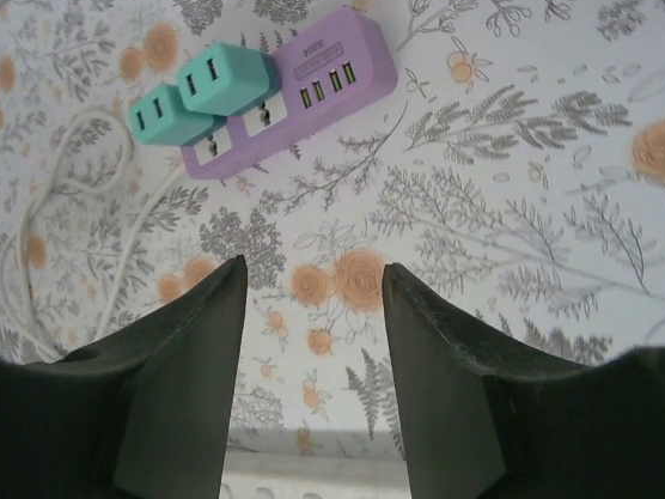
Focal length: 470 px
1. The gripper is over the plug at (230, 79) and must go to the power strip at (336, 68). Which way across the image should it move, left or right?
right
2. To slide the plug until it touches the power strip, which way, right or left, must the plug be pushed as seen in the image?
right
